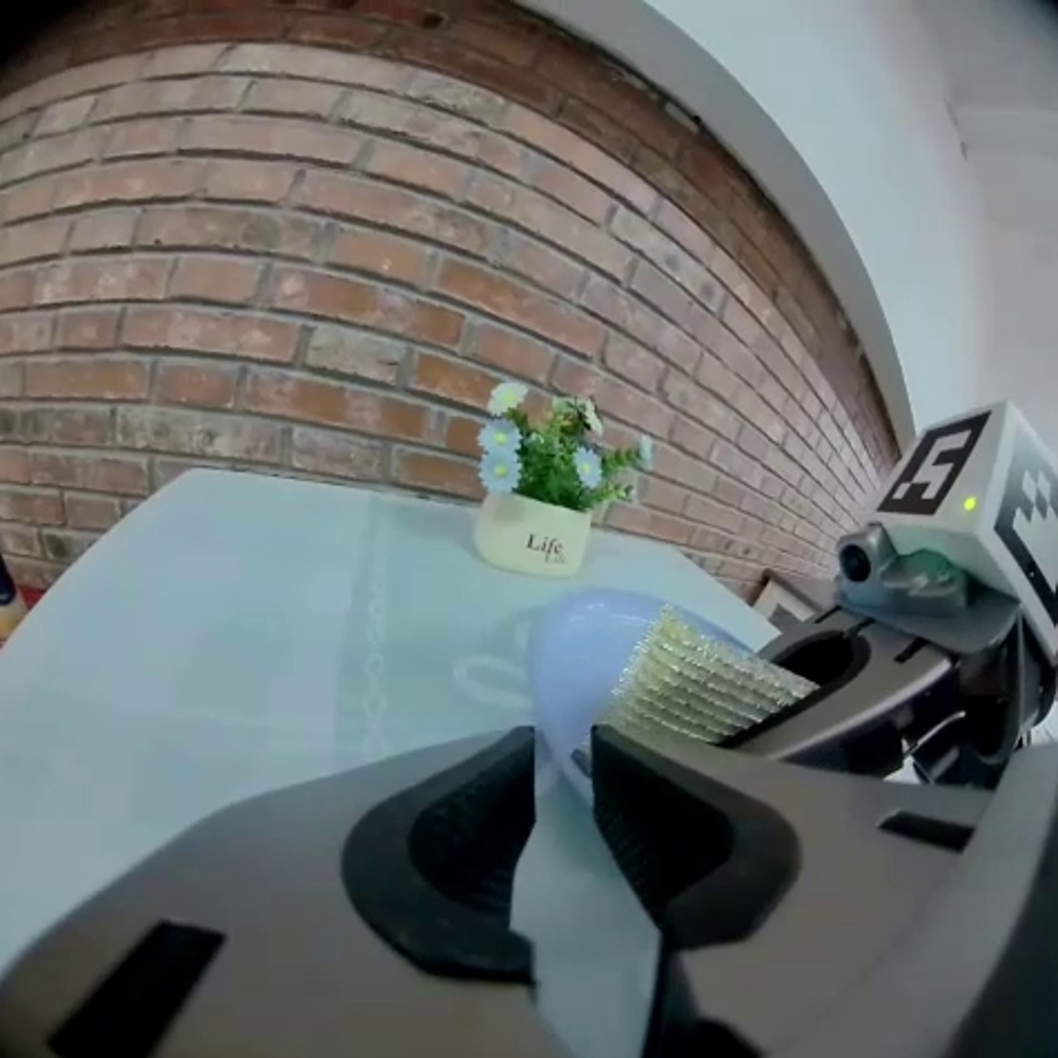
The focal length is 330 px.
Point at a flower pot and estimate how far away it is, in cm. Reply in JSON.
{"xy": [526, 535], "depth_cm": 31.8}
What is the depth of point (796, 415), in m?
0.66
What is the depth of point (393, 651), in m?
0.19
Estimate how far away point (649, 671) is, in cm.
11.4
